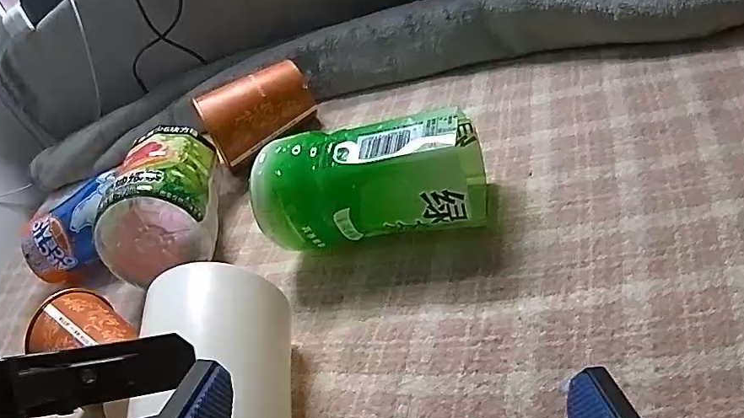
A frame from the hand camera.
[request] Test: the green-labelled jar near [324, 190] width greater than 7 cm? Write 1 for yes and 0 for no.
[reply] 0
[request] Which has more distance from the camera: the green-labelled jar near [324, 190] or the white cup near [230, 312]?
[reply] green-labelled jar
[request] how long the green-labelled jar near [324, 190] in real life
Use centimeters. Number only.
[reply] 12.0
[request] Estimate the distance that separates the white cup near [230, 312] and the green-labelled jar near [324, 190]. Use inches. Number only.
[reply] 3.1
